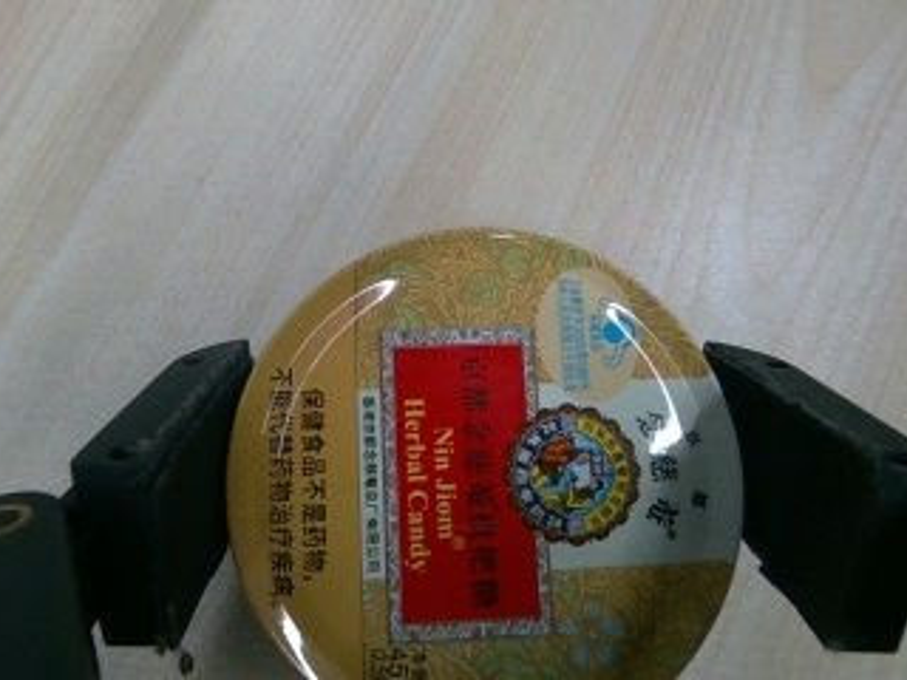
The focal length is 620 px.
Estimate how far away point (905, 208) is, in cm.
11.9
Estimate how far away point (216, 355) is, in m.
0.09
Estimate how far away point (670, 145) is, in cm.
12.0
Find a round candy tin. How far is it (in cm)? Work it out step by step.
Location: (483, 468)
Edges: (230, 457), (735, 451)
Size in the image = √((735 - 230)² + (457 - 451)²) = 505 px
Physical size ≈ 6.1 cm
Distance = focal length · physical size / size in the image = 620 · 6.1 / 505 = 7.5 cm
